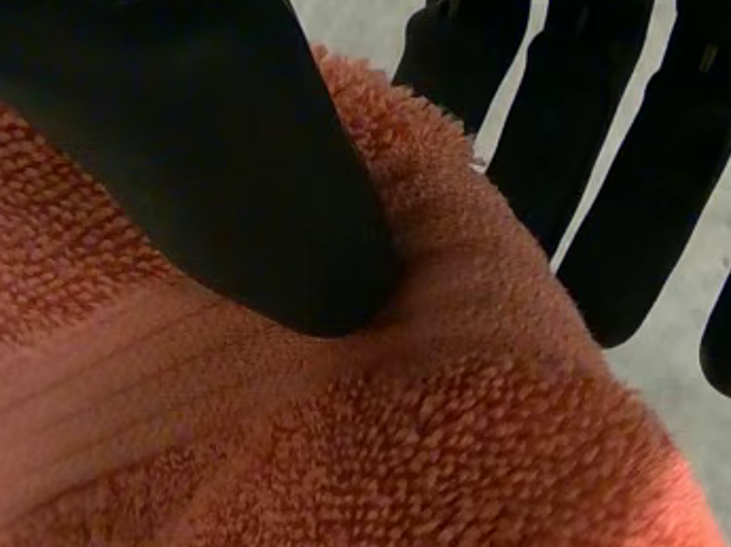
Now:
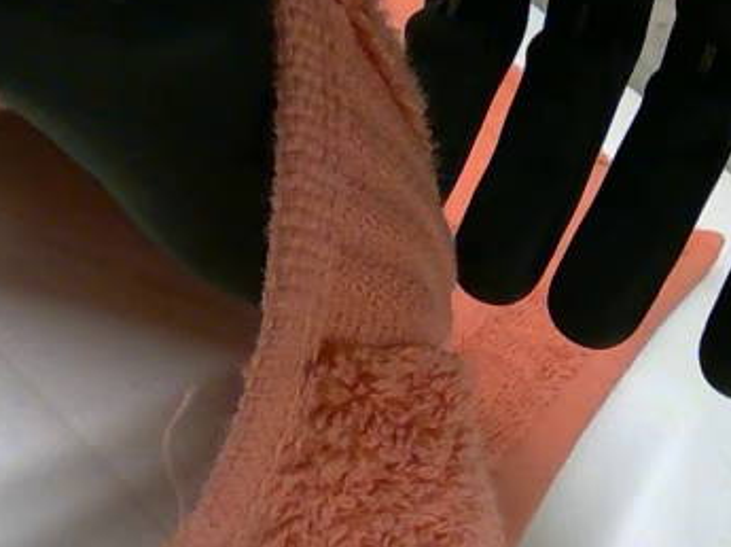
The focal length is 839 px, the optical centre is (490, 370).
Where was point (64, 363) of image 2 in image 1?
out of view
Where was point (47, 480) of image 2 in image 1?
out of view
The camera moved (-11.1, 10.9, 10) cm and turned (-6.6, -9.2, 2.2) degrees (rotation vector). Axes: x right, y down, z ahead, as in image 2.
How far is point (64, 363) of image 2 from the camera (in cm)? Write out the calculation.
Same point in image 1: out of view, so can't triangulate
Depth by eye ≈ 15.5 cm
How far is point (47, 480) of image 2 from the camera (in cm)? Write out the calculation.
Same point in image 1: out of view, so can't triangulate
Depth by eye ≈ 13.9 cm
